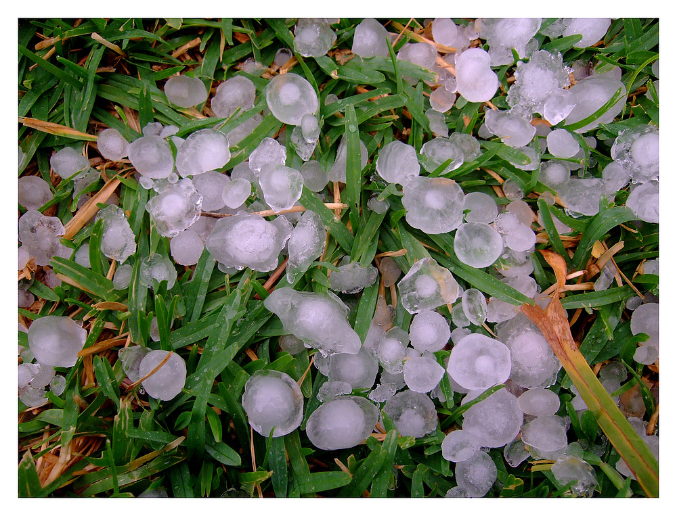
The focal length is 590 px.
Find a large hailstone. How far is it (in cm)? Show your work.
Location: (248, 241)
Edge pixels: (206, 243), (288, 239)
Apparent size = sqrt((288 - 206)**2 + (243 - 239)**2) = 82 px
Physical size ~ 3.1 cm
Depth = focal length * physical size / apparent size = 590 * 3.1 / 82 = 22.3 cm
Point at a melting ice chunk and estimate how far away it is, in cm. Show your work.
Location: (315, 319)
Edge pixels: (270, 294), (361, 346)
Apparent size = sqrt((361 - 270)**2 + (346 - 294)**2) = 105 px
Physical size ~ 3.9 cm
Depth = focal length * physical size / apparent size = 590 * 3.9 / 105 = 21.9 cm
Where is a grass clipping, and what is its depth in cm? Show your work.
Location: (592, 385)
Edge pixels: (541, 251), (653, 496)
Apparent size = sqrt((653 - 541)**2 + (496 - 251)**2) = 269 px
Physical size ~ 10.5 cm
Depth = focal length * physical size / apparent size = 590 * 10.5 / 269 = 23.0 cm
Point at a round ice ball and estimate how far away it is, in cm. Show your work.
Location: (273, 402)
Edge pixels: (259, 370), (286, 434)
Apparent size = sqrt((286 - 259)**2 + (434 - 370)**2) = 69 px
Physical size ~ 2.6 cm
Depth = focal length * physical size / apparent size = 590 * 2.6 / 69 = 22.2 cm
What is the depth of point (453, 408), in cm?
23.4
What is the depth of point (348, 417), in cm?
21.9
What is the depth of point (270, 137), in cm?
24.6
